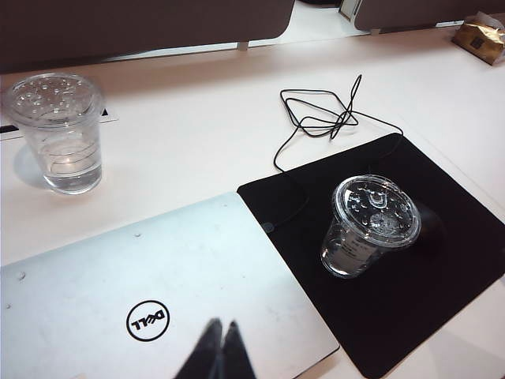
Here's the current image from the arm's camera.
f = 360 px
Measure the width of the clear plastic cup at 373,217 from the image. 11.1 centimetres.
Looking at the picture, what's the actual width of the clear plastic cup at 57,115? 8.8 centimetres.
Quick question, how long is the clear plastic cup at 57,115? 13.8 centimetres.
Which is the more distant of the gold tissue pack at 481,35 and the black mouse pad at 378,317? The gold tissue pack.
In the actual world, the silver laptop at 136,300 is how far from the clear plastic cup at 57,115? 20.4 centimetres.
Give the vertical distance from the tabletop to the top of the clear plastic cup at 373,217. 11.9 centimetres.
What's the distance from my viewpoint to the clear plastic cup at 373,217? 37.4 centimetres.
